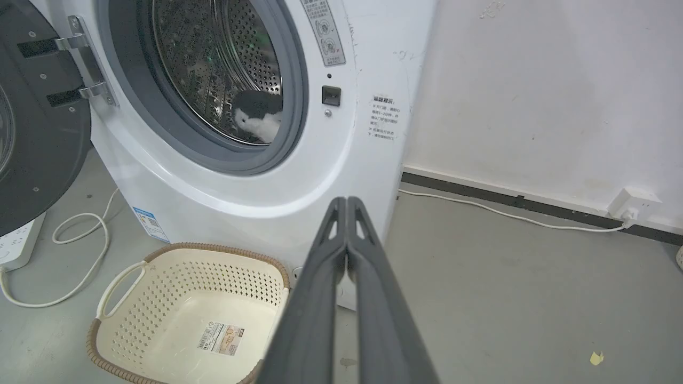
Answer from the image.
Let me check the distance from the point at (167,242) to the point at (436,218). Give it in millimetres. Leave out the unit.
796

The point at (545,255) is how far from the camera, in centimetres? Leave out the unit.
71.9

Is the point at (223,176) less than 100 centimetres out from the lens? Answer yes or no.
yes

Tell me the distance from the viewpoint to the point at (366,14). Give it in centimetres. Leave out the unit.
23.1

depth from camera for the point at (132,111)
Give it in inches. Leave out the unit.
17.7

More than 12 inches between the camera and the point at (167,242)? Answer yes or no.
yes

